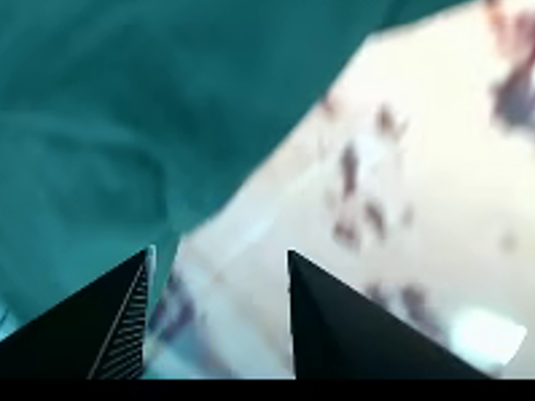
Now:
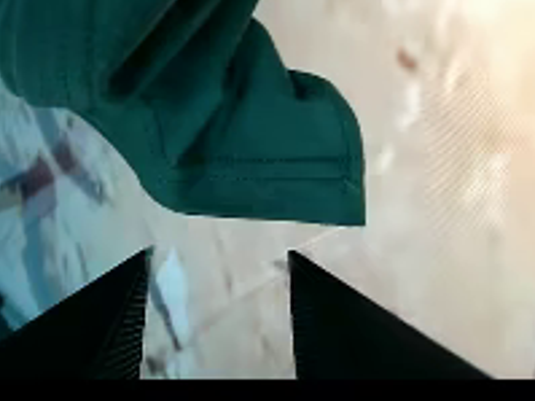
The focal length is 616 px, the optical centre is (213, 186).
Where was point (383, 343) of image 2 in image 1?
on the gripper
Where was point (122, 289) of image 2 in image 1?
on the gripper
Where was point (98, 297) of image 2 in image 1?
on the gripper
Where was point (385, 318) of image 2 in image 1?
on the gripper
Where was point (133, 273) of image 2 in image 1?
on the gripper
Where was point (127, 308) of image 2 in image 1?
on the gripper
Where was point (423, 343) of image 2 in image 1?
on the gripper
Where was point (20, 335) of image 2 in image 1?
on the gripper
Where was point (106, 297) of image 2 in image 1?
on the gripper
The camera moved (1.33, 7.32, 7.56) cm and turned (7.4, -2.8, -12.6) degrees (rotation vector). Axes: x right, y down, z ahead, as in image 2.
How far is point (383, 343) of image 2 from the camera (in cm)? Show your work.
In image 1: it moves with the camera, so can't triangulate
Depth ≈ 13.4 cm
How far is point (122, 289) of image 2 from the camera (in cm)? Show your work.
In image 1: it moves with the camera, so can't triangulate
Depth ≈ 16.4 cm
